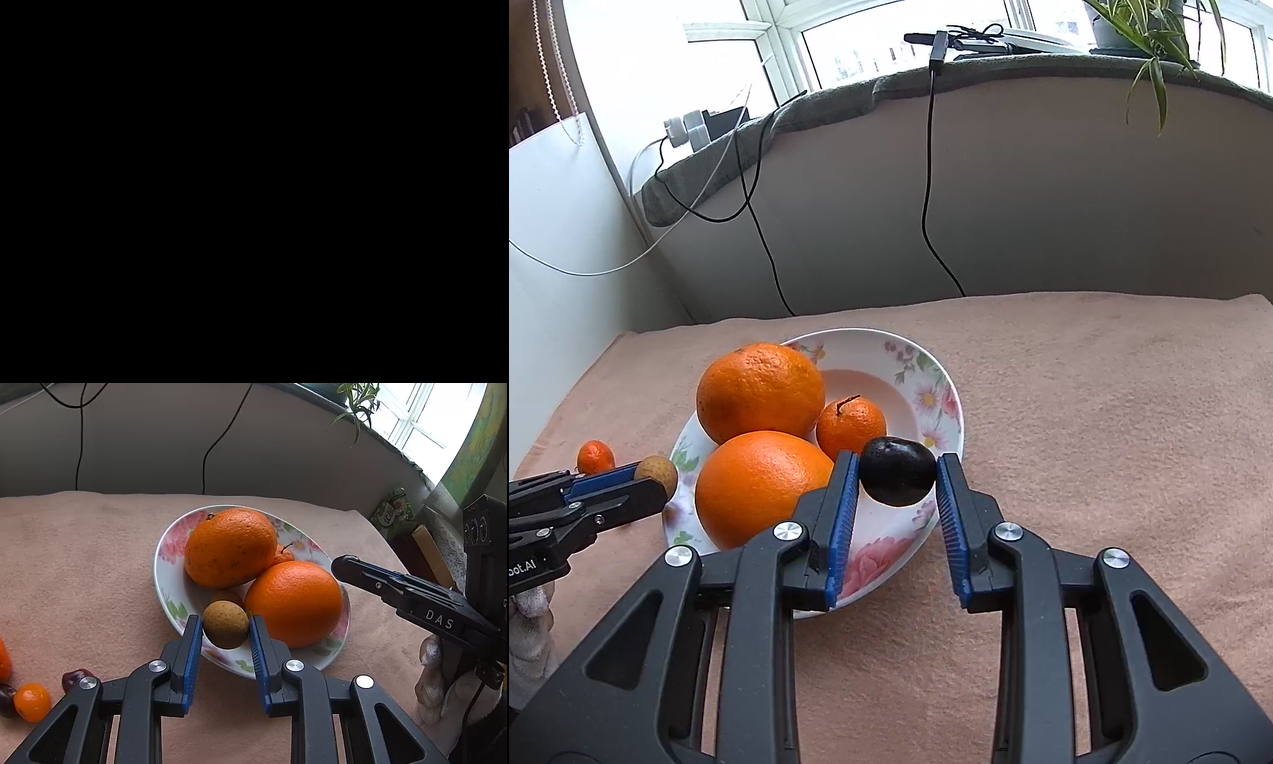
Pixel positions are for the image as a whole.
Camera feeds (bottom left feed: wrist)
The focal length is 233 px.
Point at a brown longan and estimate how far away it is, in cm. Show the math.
Location: (226, 624)
Endpoints: (225, 601), (225, 649)
Span in pixels = 649 - 601 = 48 px
True span: about 2.5 cm
Distance = focal length * true span / span in pixels = 233 * 2.5 / 48 = 12.1 cm
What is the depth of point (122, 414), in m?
0.28
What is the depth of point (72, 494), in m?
0.23
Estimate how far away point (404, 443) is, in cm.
136.7
